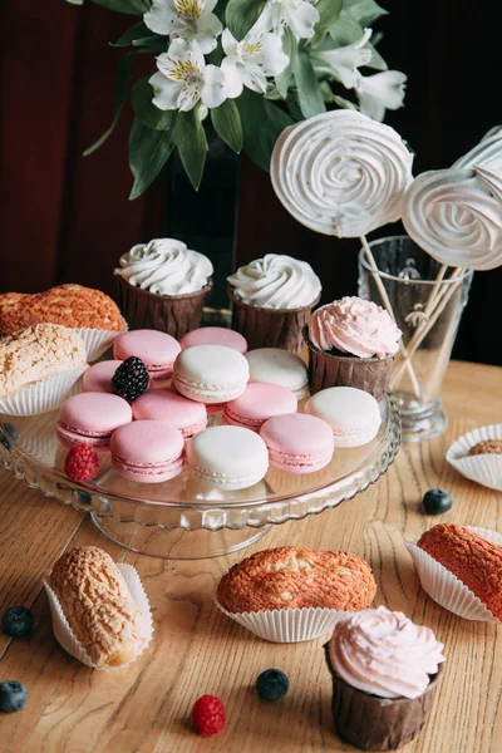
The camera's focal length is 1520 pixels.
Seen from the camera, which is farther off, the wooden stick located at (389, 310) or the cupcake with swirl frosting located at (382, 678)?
The wooden stick.
